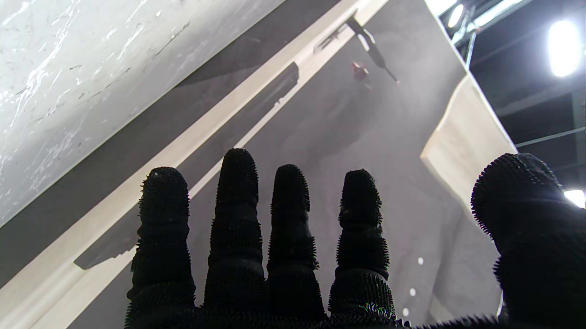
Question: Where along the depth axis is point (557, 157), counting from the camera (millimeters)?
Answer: 2631 mm

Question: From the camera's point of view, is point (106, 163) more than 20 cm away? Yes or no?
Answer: yes

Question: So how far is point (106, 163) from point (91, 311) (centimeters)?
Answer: 22.6 cm

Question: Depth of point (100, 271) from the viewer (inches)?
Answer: 14.8 in

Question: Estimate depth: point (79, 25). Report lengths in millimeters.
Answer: 214 mm

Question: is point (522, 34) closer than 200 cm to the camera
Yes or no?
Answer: no

